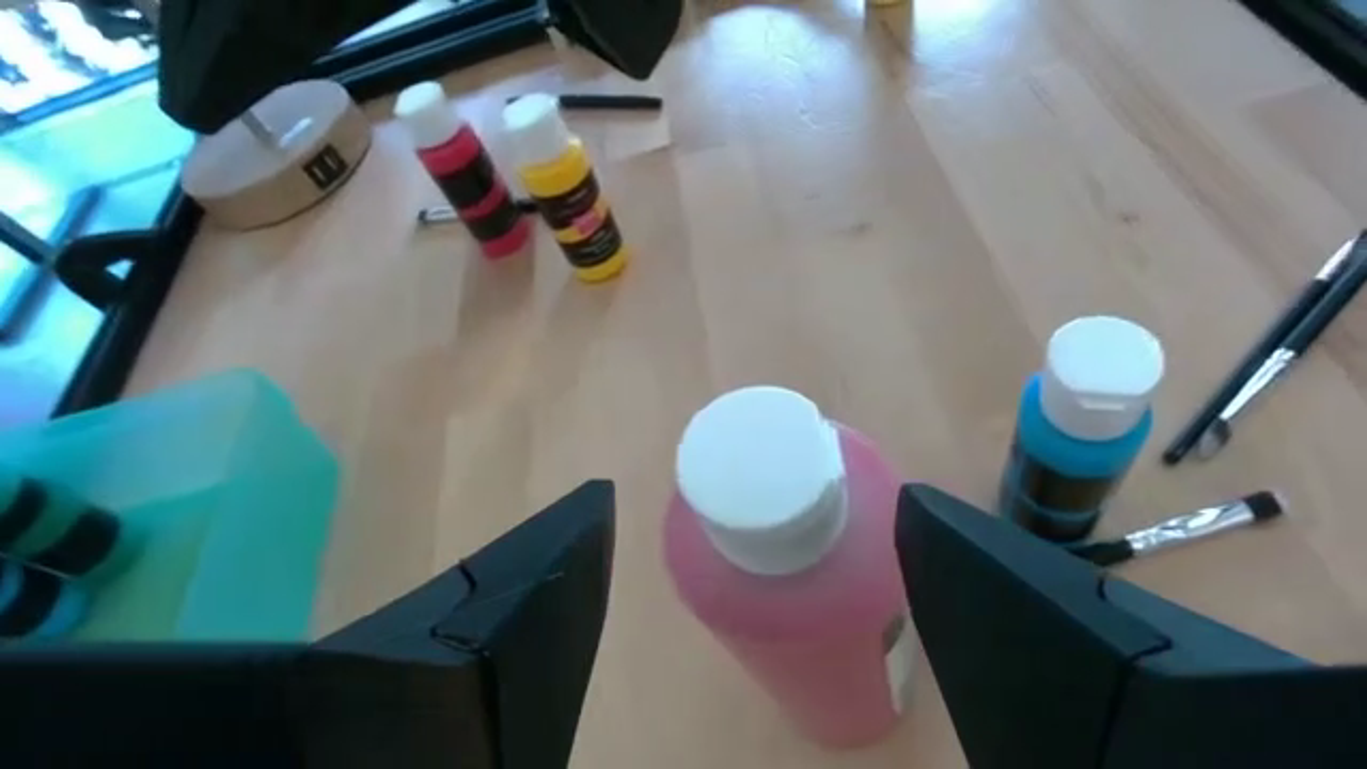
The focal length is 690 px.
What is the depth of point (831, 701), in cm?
16.9
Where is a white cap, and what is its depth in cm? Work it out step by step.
Location: (757, 462)
Edge pixels: (718, 400), (819, 556)
Size in the image = √((819 − 718)² + (556 − 400)²) = 186 px
True size ≈ 3.3 cm
Depth = focal length × true size / size in the image = 690 × 3.3 / 186 = 12.2 cm
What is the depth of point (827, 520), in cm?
11.9
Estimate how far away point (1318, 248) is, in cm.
28.6
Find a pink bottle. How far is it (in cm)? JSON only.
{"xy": [780, 556], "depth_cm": 12.0}
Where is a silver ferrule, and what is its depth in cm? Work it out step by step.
Location: (1207, 522)
Edge pixels: (1130, 544), (1251, 508)
Size in the image = √((1251 − 1130)² + (544 − 508)²) = 126 px
True size ≈ 4.2 cm
Depth = focal length × true size / size in the image = 690 × 4.2 / 126 = 23.0 cm
